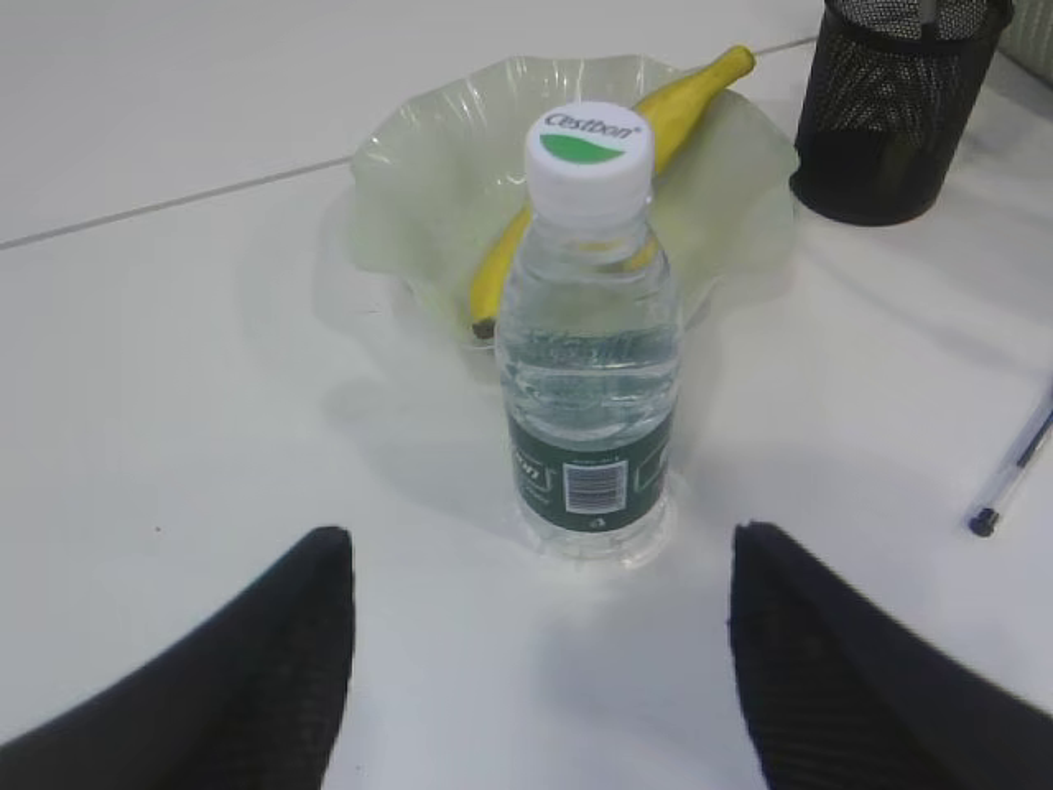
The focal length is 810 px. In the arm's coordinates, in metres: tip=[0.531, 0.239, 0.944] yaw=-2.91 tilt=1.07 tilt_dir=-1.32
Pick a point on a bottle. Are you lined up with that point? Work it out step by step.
Bottle: pixel (589, 336)
Where the gripper would land if it went straight down: below the image
Offset right in the image ≈ 0.012 m
Offset up in the image ≈ 0.100 m
Image right, in the arm's axes = (cos(yaw), sin(yaw)) = (cos(-2.91), sin(-2.91)) = (-0.973, -0.230)
Image up, in the arm's axes = (-sin(yaw), cos(yaw)) = (0.230, -0.973)
Move = offset right * image right + offset up * image up = 0.012 * (-0.973, -0.230) + 0.100 * (0.230, -0.973) = (0.011, -0.100) m
Goal = tip + move = (0.531, 0.239) + (0.011, -0.100) = (0.542, 0.139) m
Distance to move = sqrt(0.011^2 + (-0.100)^2) = 0.101 m
Lined up (within 0.02 m)? 0.101 >= 0.02, so no
